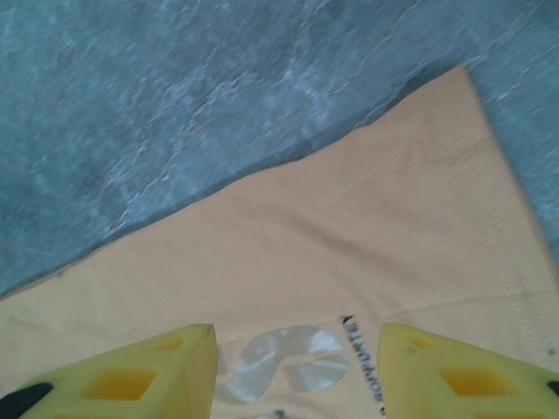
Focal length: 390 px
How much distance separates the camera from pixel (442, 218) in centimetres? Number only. 16.2
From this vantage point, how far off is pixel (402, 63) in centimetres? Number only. 15.1
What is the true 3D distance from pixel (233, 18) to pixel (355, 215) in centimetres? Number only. 10.4
